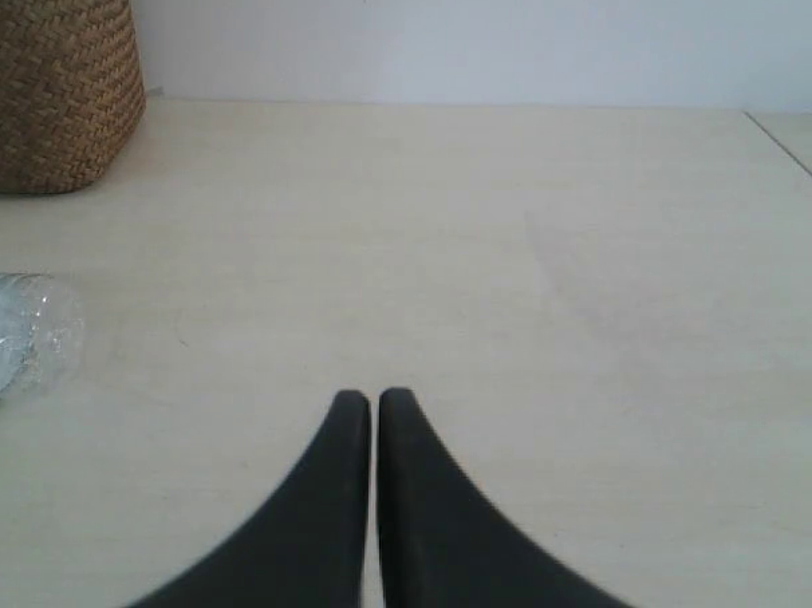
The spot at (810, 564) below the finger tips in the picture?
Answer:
Yes.
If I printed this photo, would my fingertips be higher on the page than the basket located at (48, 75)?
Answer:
No.
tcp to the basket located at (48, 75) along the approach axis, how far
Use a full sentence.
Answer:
The gripper's remaining advance to be level with the basket located at (48, 75) is 0.371 meters.
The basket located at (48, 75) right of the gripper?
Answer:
no
